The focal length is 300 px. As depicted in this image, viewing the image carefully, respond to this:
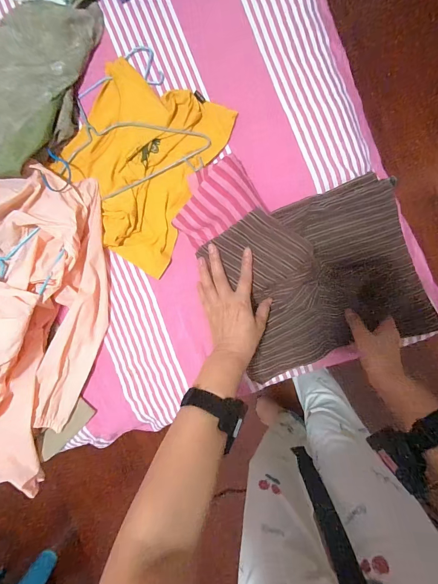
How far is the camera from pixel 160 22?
51.1 centimetres

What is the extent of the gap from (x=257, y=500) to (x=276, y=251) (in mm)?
474

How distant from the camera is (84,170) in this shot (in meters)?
0.55

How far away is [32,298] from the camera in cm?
49.0

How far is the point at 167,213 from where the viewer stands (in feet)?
1.74

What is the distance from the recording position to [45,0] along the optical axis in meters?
0.50

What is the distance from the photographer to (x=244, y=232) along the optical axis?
0.43m

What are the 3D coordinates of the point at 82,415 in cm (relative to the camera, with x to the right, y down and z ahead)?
(-25.6, 23.2, 57.4)

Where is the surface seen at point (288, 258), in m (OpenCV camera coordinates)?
(0.100, -0.047, 0.435)

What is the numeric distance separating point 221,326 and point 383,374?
226 millimetres

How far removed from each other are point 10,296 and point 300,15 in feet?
2.15

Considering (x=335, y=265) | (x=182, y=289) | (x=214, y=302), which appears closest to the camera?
(x=214, y=302)

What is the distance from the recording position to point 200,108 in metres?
0.51

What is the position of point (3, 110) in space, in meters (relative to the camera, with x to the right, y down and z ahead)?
(-0.364, -0.306, 0.509)

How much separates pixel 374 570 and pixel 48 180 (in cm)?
75.8

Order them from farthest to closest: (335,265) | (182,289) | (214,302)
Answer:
(182,289), (335,265), (214,302)

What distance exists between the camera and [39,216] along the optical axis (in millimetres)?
515

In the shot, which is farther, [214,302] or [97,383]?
[97,383]

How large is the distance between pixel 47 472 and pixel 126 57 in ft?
4.88

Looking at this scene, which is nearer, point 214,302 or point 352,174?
point 214,302

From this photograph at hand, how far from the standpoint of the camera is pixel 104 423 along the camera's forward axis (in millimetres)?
581

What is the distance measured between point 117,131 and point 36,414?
524mm

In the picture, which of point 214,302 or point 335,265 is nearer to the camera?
point 214,302
